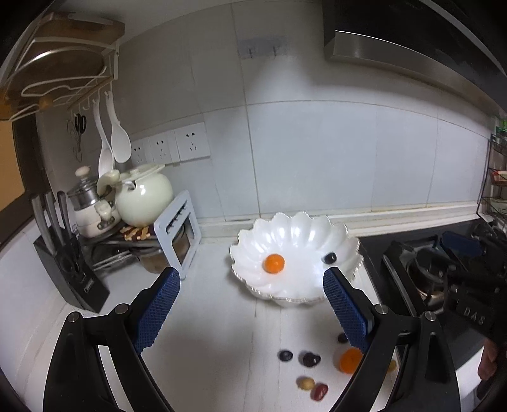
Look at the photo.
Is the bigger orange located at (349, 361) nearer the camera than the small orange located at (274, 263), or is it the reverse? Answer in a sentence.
Out of the bigger orange located at (349, 361) and the small orange located at (274, 263), closest to the camera is the bigger orange.
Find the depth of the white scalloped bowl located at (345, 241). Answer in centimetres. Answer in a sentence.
From the viewpoint of this photo, the white scalloped bowl located at (345, 241) is 42.0 centimetres away.
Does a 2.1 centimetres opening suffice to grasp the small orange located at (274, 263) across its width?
No
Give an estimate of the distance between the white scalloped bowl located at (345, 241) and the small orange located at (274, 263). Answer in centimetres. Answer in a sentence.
The distance from the white scalloped bowl located at (345, 241) to the small orange located at (274, 263) is 17.9 centimetres.
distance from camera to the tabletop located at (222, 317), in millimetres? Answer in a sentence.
The range from the camera to the tabletop located at (222, 317) is 342 millimetres.
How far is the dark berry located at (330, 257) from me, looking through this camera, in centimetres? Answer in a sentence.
In this image, the depth of the dark berry located at (330, 257) is roughly 40.9 centimetres.
